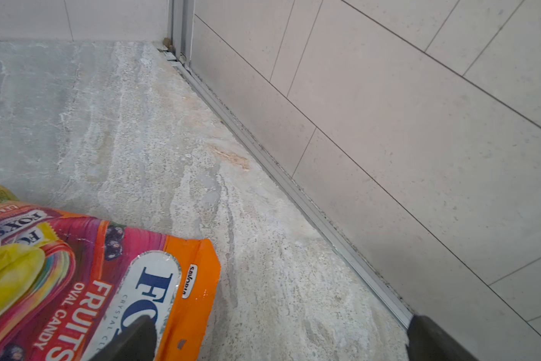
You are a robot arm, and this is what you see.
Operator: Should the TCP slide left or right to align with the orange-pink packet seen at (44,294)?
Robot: left
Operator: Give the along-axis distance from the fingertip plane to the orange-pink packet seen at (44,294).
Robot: roughly 4.5 cm
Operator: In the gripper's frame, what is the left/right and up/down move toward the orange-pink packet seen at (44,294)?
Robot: left: 13.4 cm, down: 3.3 cm
